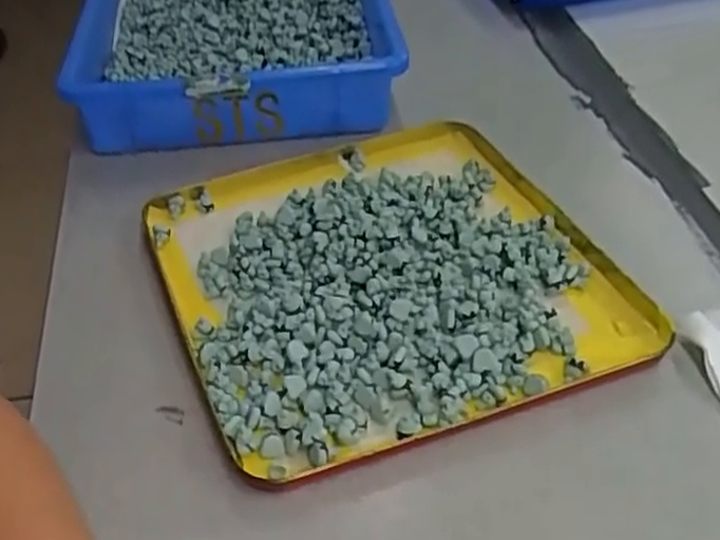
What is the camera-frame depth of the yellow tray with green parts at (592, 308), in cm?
47.0
